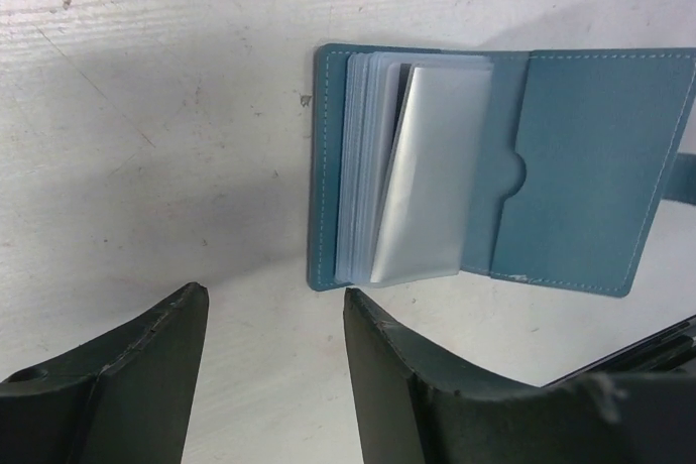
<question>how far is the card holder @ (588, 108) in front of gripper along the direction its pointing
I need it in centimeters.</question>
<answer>Approx. 7 cm.</answer>
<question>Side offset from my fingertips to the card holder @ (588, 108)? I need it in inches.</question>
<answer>Something like 5 in right.</answer>
